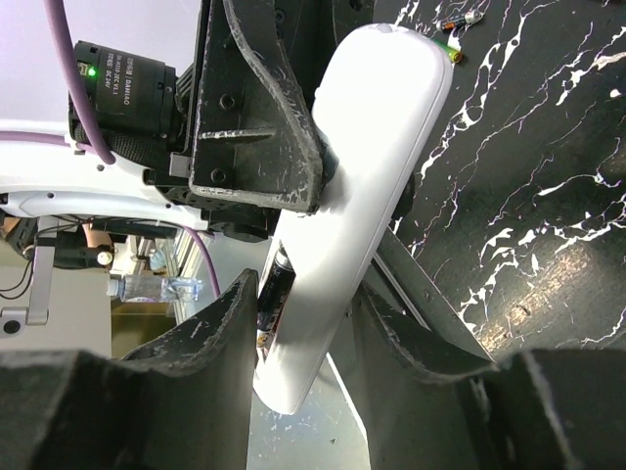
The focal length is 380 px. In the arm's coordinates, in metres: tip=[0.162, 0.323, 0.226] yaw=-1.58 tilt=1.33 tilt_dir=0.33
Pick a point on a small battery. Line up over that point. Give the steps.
Small battery: at (472, 17)
Going straight down, the gripper lands at: (558, 314)
Error right in the picture ≈ -0.017 m
Error up in the picture ≈ 0.268 m
Picture right, in the arm's axes = (cos(yaw), sin(yaw)) = (cos(-1.58), sin(-1.58)) = (-0.009, -1.000)
Picture up, in the arm's axes = (-sin(yaw), cos(yaw)) = (1.000, -0.009)
Move = error right × picture right + error up × picture up = -0.017 × (-0.009, -1.000) + 0.268 × (1.000, -0.009) = (0.268, 0.015) m
Goal = tip + move = (0.162, 0.323) + (0.268, 0.015) = (0.430, 0.338) m
Length of the move = √(0.268² + 0.015²) = 0.268 m
Lined up before the move (within 0.02 m)? 0.268 ≥ 0.02, so no
